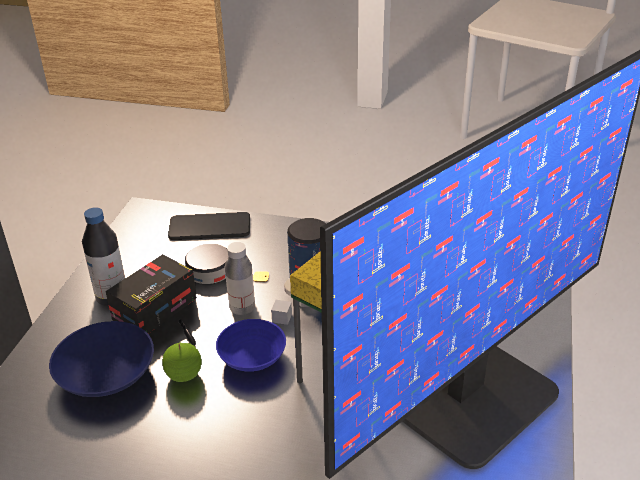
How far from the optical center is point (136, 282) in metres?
1.331

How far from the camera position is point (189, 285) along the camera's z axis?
1.365m

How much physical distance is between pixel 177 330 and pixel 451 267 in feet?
1.830

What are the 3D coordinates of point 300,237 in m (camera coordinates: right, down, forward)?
(-0.033, -0.004, 1.350)

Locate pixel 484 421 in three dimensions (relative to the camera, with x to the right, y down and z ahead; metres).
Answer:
(0.237, 0.262, 1.150)

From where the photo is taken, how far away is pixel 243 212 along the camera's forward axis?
1.594 meters

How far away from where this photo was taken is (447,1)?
14.492ft

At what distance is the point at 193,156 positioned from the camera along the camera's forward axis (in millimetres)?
3099

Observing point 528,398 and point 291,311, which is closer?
point 528,398

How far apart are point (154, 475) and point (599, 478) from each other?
47.10 inches

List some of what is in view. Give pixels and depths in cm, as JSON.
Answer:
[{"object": "bowl", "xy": [251, 344], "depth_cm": 129.5}]

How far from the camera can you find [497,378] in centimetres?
121.7

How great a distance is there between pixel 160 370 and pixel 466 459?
1.608ft

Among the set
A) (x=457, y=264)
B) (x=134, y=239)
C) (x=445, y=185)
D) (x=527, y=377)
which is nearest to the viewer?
(x=445, y=185)

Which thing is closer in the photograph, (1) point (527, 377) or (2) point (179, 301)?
(1) point (527, 377)

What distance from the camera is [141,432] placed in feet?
3.797

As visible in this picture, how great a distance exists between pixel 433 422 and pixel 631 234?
1.748 meters

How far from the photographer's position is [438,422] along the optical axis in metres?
1.150
